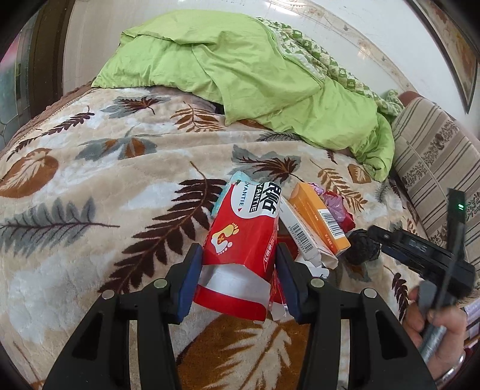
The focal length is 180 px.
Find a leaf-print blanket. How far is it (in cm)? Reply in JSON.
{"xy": [112, 184], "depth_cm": 17.3}
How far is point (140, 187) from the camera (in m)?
0.19
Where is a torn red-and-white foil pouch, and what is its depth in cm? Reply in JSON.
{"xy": [239, 248], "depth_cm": 9.7}
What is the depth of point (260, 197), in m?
0.12
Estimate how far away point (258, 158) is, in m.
0.33
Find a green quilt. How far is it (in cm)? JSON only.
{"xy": [269, 75], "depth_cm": 38.7}
